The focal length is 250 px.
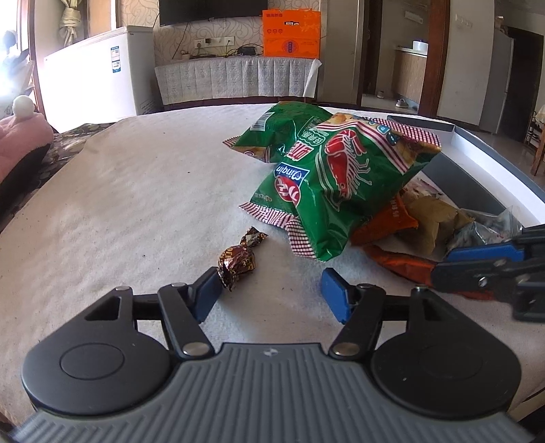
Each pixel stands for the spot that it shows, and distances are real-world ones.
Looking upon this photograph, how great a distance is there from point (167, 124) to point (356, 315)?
48.4cm

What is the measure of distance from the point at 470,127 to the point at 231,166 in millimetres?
3493

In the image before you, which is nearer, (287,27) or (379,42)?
(287,27)

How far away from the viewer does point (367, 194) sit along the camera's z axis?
0.164m

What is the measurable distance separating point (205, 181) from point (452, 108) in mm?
3196

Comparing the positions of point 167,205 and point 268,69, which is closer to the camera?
point 167,205

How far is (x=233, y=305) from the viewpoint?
156mm

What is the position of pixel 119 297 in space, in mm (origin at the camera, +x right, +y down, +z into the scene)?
(-64, 35, 89)

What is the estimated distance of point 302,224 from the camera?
168 millimetres

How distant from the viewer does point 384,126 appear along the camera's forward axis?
6.39 inches

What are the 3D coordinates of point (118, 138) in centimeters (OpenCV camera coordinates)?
(-29.2, -14.3, 40.4)

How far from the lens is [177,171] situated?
29.5 cm

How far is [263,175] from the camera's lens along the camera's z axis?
0.283 m

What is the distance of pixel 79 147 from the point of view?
0.398 metres

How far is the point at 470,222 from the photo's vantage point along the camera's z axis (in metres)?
0.170

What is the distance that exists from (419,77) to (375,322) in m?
3.555

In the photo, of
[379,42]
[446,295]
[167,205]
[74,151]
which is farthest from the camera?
[379,42]

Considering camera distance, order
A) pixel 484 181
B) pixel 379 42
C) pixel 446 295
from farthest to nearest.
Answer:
pixel 379 42
pixel 484 181
pixel 446 295

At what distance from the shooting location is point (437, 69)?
78.18 inches

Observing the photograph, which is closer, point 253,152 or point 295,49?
point 253,152

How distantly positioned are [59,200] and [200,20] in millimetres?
2215

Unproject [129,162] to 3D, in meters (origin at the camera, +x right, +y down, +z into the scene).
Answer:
(-0.205, -0.075, 0.320)

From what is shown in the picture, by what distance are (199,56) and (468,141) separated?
7.300 feet
